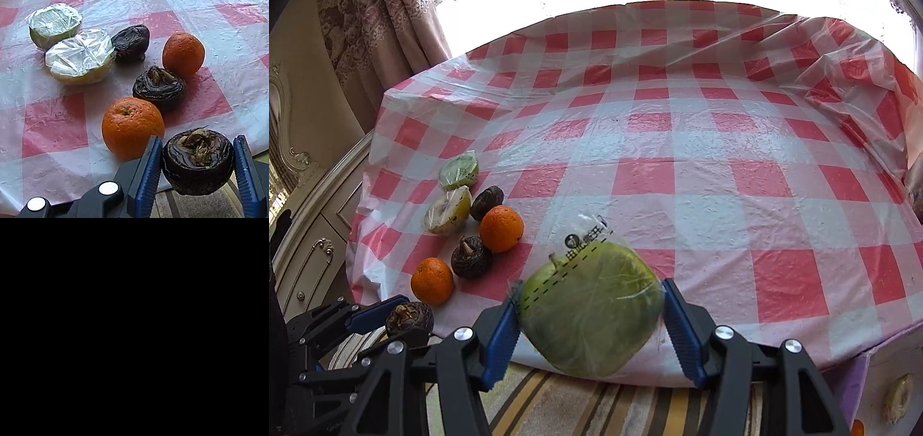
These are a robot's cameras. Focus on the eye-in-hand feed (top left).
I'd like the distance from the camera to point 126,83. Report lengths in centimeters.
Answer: That's 21 centimeters.
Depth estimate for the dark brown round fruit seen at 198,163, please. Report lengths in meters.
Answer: Close to 0.10 meters.
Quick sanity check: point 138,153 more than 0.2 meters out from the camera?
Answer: No.
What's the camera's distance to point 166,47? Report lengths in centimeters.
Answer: The depth is 19 centimeters.
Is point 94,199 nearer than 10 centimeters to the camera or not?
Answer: Yes.
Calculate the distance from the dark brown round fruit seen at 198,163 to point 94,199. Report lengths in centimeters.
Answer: Looks like 5 centimeters.
